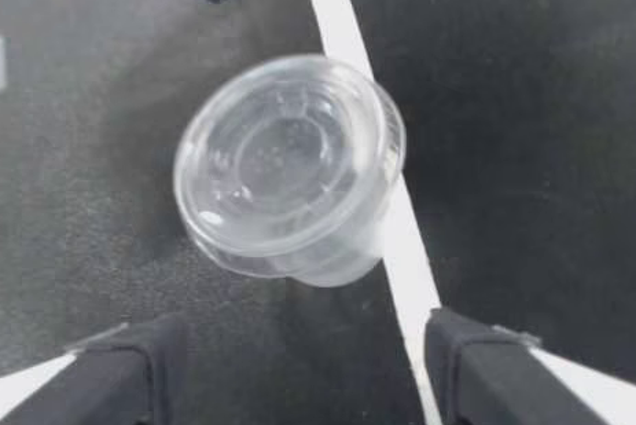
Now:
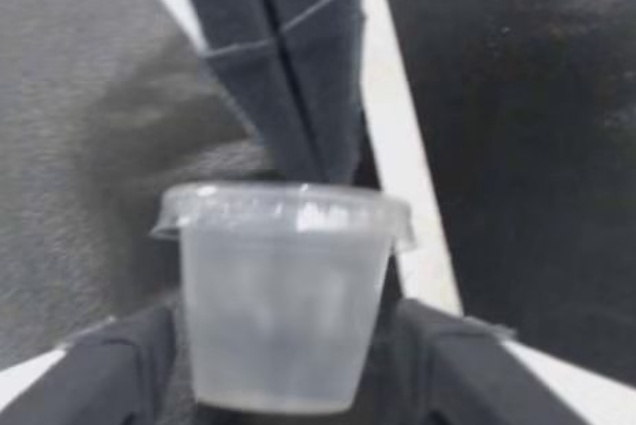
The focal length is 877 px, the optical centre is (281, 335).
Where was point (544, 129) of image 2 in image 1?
[464, 76]
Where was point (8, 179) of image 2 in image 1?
[26, 163]
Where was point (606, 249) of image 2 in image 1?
[517, 163]
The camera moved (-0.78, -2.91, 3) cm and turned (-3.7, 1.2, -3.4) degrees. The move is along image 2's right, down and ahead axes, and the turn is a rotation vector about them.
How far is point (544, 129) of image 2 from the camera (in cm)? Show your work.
Same point in image 1: (464, 76)
Lens distortion: small
With the camera's turn undone = (464, 76) rotated by (3.7, -1.2, 3.4) degrees = (466, 26)
Disparity in y = 26 - 129 = -103 px
Pixels from centre = 26 - 335 = -309 px
Depth = (focal length * move down - pixels from centre * move ahead) / disparity = (877 * (-2.91) - (-309) * 3) / (-103) = (-2552.07 - (-927)) / (-103) = -1625.07 / (-103) = 15.8 cm
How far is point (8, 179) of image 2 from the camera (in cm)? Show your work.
Same point in image 1: (26, 163)
Lens distortion: small
With the camera's turn undone = (26, 163) rotated by (3.7, -1.2, 3.4) degrees = (14, 86)
Disparity in y = 86 - 179 = -93 px
Pixels from centre = 86 - 335 = -249 px
Depth = (focal length * move down - pixels from centre * move ahead) / disparity = (877 * (-2.91) - (-249) * 3) / (-93) = (-2552.07 - (-747)) / (-93) = -1805.07 / (-93) = 19.4 cm
